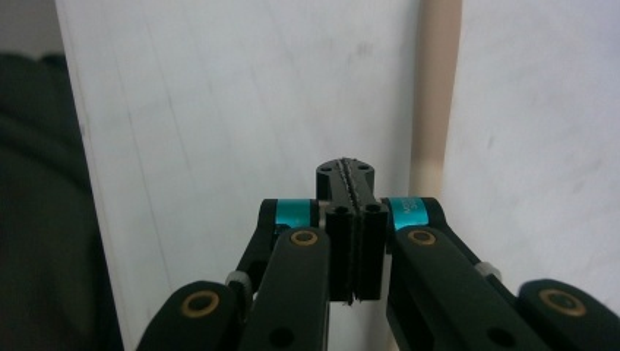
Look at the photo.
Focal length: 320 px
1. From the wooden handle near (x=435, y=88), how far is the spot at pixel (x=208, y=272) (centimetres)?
~14.8 centimetres
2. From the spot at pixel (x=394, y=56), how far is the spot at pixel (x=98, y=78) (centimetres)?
~16.9 centimetres
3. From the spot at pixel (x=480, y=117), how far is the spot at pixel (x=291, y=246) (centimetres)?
~14.1 centimetres
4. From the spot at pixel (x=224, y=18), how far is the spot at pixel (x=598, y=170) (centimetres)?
~21.5 centimetres
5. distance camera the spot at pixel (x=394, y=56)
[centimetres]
That's 17.6 centimetres.
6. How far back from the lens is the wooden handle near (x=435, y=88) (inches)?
Approximately 6.7 inches.
